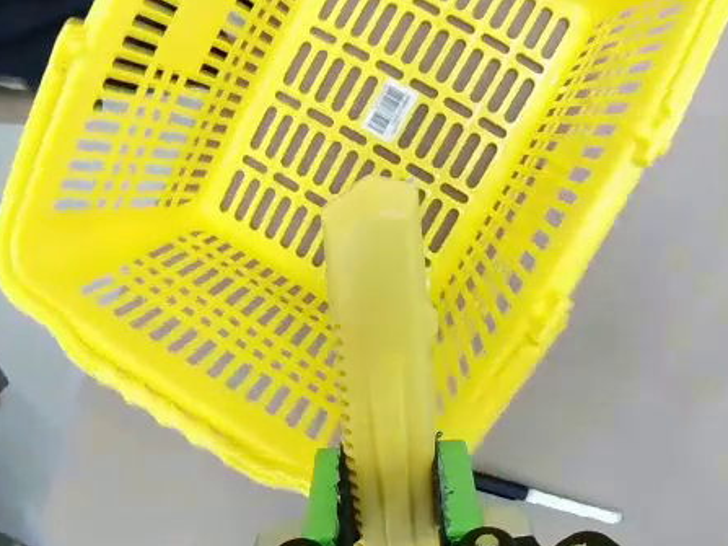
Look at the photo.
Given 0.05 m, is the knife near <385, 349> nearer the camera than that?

no

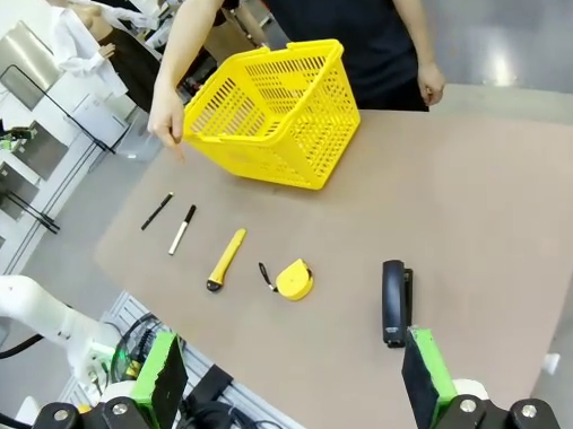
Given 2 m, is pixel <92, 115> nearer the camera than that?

no

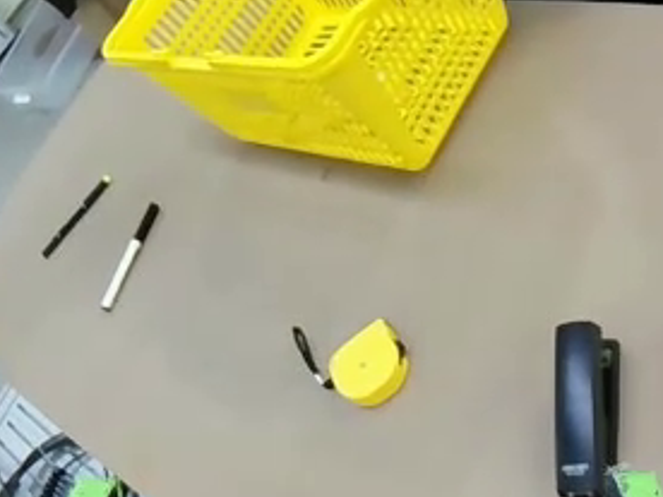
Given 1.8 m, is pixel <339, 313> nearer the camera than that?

yes

